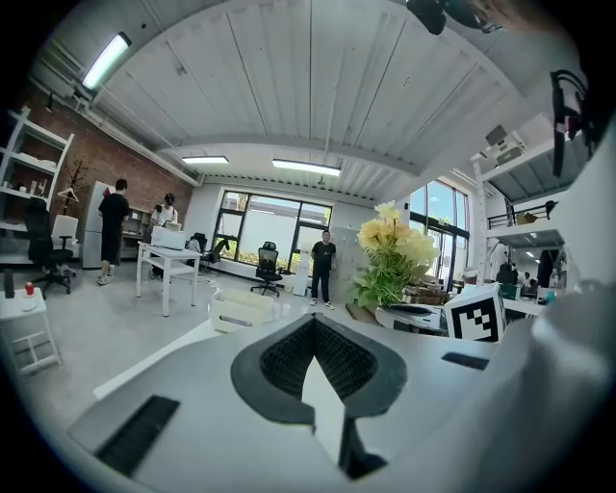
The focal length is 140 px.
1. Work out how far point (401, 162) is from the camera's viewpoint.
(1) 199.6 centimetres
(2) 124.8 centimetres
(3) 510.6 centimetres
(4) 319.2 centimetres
1
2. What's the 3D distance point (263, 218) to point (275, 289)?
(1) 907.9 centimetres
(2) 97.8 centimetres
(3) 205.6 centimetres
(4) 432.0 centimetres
3
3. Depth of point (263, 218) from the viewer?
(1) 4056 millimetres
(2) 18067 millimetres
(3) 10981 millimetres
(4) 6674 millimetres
1
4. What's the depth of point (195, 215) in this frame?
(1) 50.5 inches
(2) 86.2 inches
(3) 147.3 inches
3
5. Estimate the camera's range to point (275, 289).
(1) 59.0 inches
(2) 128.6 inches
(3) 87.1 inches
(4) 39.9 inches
2
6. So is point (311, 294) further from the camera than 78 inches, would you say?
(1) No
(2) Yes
2
